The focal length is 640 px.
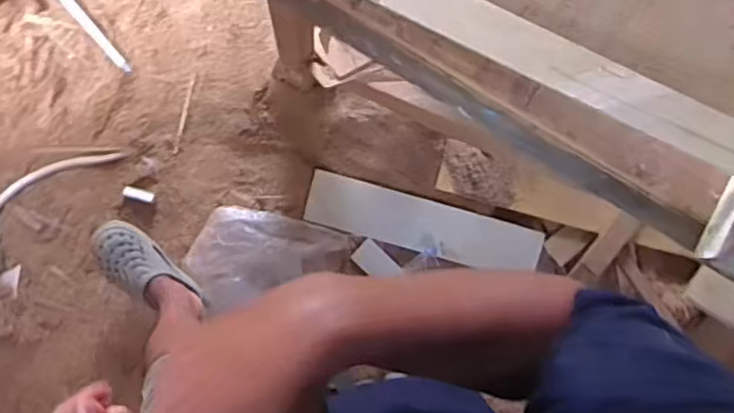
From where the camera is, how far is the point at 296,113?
5.004 ft

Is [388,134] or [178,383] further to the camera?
[388,134]

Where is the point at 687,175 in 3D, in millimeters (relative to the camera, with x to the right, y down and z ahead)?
(413, -40, 822)

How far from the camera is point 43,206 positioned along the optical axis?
1489 millimetres

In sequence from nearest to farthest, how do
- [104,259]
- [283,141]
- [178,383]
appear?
[178,383] → [104,259] → [283,141]

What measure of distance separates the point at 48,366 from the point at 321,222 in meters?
0.726

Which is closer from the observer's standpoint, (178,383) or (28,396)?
(178,383)

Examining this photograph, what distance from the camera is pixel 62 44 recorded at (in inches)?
60.55

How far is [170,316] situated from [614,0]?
3.235ft

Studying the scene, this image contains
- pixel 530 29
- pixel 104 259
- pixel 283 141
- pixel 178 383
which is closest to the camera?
pixel 178 383

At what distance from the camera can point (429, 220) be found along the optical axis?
1566mm

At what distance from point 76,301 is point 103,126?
42.0cm

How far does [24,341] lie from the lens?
1.501 meters

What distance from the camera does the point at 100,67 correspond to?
153.8 centimetres

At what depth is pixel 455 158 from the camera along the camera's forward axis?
1.524 m

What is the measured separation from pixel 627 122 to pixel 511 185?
29.14 inches

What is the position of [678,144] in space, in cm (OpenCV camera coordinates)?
(39.4, -7.8, 80.6)

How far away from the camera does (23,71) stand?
1532 mm

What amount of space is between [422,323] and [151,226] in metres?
1.252

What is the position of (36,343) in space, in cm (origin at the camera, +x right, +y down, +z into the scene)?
(-77.7, 32.3, 150.5)

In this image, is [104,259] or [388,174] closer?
[104,259]

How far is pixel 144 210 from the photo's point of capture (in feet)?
4.983

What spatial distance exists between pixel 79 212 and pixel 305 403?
1.308 m
